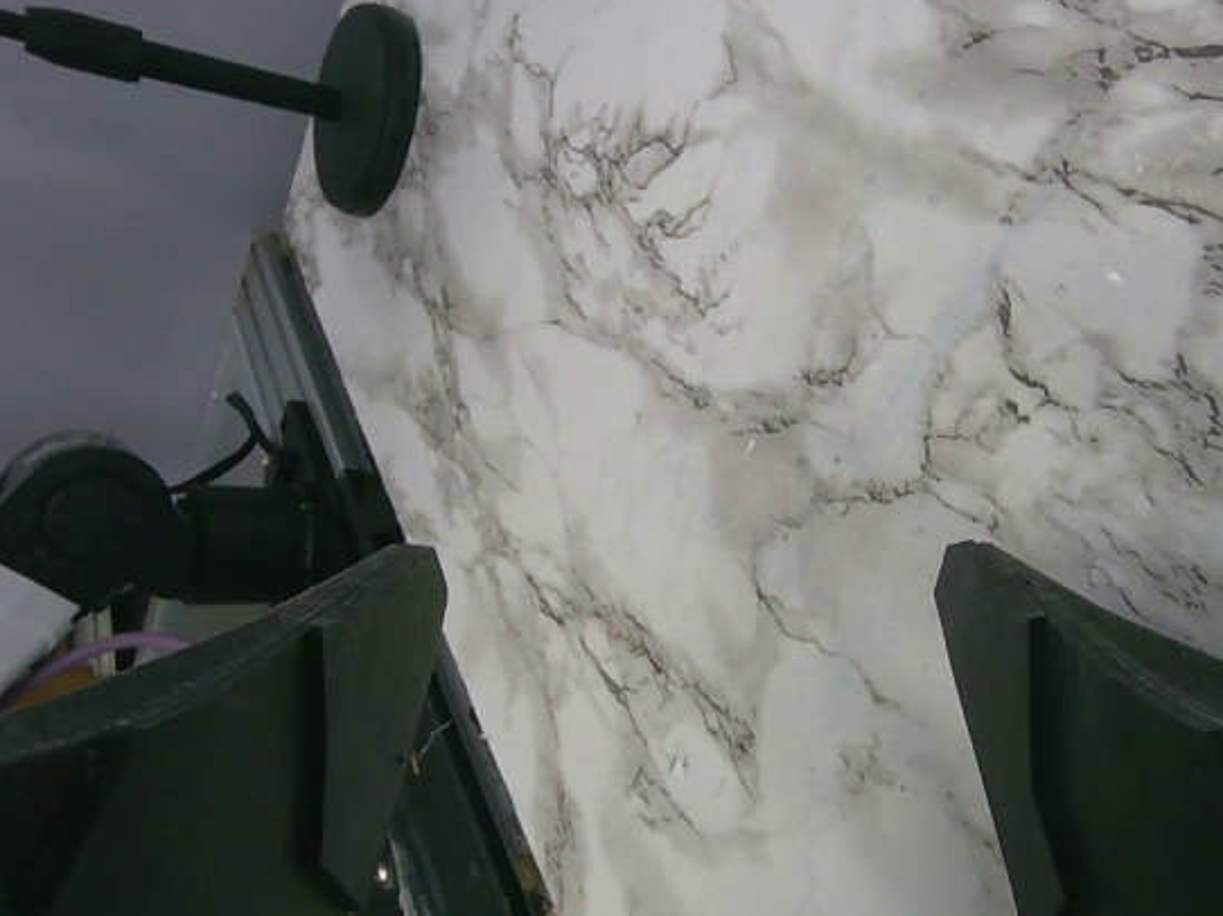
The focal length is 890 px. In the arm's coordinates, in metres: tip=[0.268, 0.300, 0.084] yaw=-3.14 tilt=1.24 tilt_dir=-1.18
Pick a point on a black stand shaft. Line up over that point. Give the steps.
Black stand shaft: at (66, 37)
Going straight down, the gripper lands at: (932, 574)
Gap right in the picture ≈ -0.342 m
Gap up in the picture ≈ 0.249 m
Picture right, in the arm's axes = (cos(yaw), sin(yaw)) = (cos(-3.14), sin(-3.14)) = (-1.000, -0.002)
Picture up, in the arm's axes = (-sin(yaw), cos(yaw)) = (0.002, -1.000)
Move = gap right · picture right + gap up · picture up = -0.342 · (-1.000, -0.002) + 0.249 · (0.002, -1.000) = (0.342, -0.248) m
New position = tip + move = (0.268, 0.300) + (0.342, -0.248) = (0.610, 0.052) m
Length of the move = √(0.342² + (-0.248)²) = 0.422 m
Lined up to begin with (within 0.02 m)? 0.422 ≥ 0.02, so no
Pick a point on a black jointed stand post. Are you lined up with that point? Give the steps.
Black jointed stand post: at (362, 104)
Going straight down, the gripper lands at: (932, 574)
Gap right in the picture ≈ -0.318 m
Gap up in the picture ≈ 0.255 m
Picture right, in the arm's axes = (cos(yaw), sin(yaw)) = (cos(-3.14), sin(-3.14)) = (-1.000, -0.002)
Picture up, in the arm's axes = (-sin(yaw), cos(yaw)) = (0.002, -1.000)
Move = gap right · picture right + gap up · picture up = -0.318 · (-1.000, -0.002) + 0.255 · (0.002, -1.000) = (0.319, -0.254) m
New position = tip + move = (0.268, 0.300) + (0.319, -0.254) = (0.587, 0.046) m
Length of the move = √(0.319² + (-0.254)²) = 0.408 m
Lined up (within 0.02 m)? 0.408 ≥ 0.02, so no
